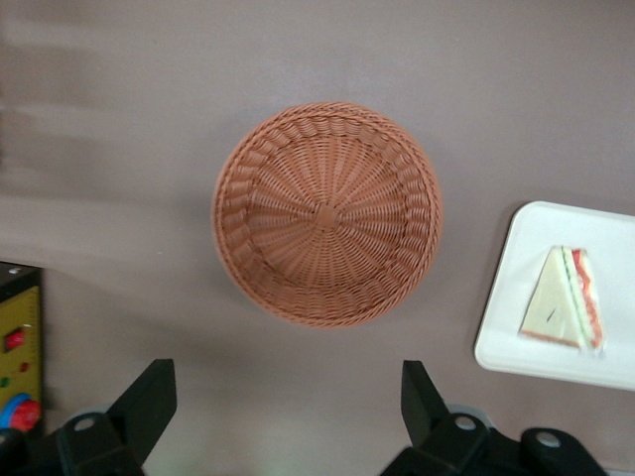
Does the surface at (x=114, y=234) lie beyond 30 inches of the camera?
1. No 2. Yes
1
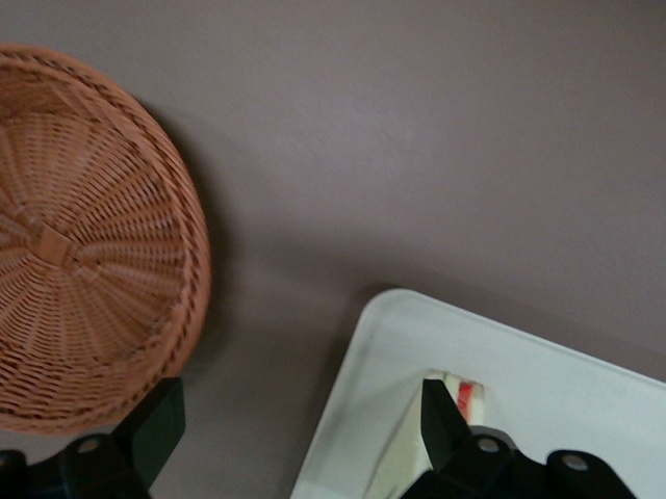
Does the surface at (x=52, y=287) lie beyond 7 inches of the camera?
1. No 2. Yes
2
